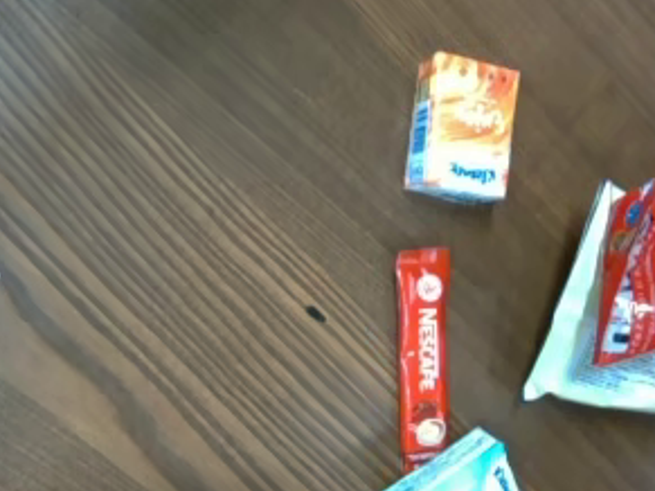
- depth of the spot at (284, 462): 397 millimeters
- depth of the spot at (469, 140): 407 millimeters
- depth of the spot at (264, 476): 393 millimeters
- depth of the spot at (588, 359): 422 millimeters
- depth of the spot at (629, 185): 479 millimeters
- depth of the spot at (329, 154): 410 millimeters
